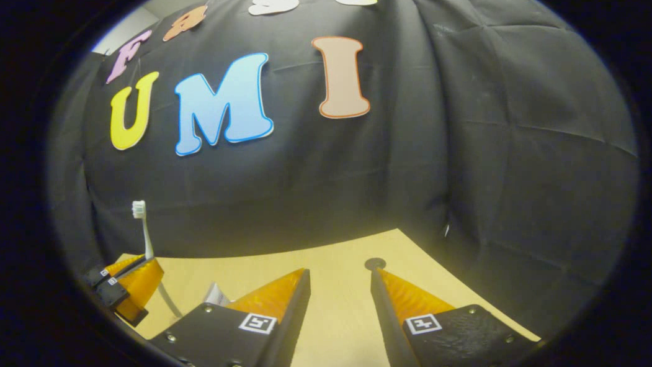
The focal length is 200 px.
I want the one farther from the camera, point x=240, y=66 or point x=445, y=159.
point x=445, y=159
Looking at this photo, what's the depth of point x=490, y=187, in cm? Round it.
approx. 45 cm
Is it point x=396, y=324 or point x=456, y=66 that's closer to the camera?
point x=396, y=324
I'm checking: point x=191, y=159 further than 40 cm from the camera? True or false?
true
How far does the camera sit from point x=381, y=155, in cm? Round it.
approx. 58 cm
